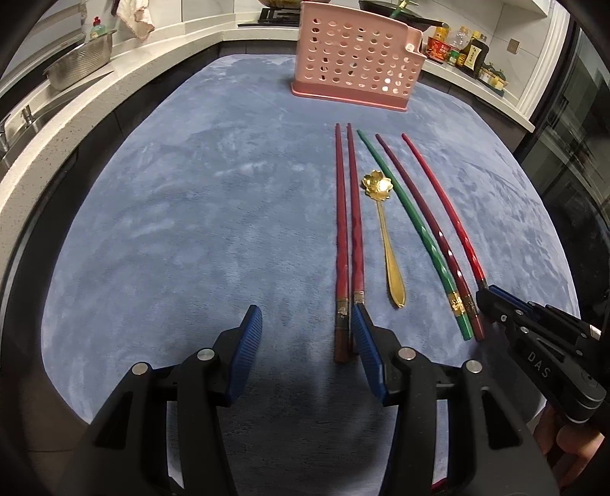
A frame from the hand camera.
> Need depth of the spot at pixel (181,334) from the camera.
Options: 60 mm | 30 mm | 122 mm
122 mm
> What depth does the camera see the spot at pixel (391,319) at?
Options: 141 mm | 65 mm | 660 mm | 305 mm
141 mm
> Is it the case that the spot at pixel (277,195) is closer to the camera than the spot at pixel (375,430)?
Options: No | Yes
No
